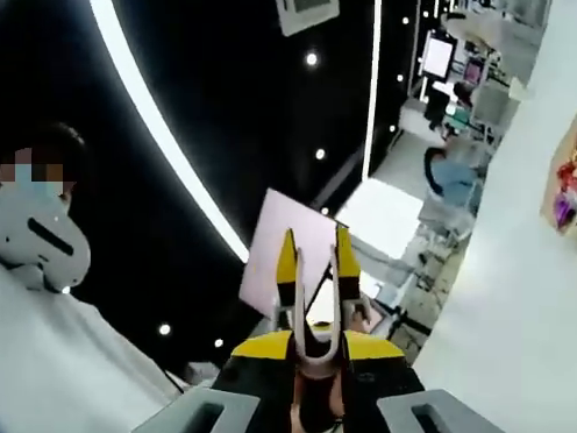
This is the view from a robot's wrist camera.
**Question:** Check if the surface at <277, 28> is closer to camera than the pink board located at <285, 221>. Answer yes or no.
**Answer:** no

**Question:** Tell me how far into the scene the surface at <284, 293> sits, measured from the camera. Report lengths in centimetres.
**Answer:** The camera is 20.8 cm from the surface at <284, 293>.

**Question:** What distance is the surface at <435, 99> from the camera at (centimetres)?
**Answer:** The surface at <435, 99> sits about 289.8 cm away.

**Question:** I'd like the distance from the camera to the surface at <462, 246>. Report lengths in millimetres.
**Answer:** The camera is 3366 mm from the surface at <462, 246>.

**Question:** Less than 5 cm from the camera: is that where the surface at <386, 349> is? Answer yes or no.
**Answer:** no

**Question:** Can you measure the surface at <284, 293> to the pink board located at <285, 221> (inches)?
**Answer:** Somewhere around 29.2 in.

